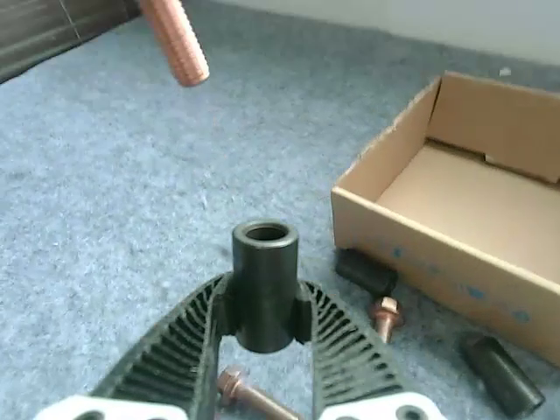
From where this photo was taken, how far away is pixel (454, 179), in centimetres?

29.7 cm

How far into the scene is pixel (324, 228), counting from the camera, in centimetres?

28.4 cm

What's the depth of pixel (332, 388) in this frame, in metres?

0.081 m

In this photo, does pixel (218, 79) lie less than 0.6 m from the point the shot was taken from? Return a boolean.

true

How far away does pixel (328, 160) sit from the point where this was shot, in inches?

13.2 in

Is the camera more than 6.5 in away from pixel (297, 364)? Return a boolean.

true

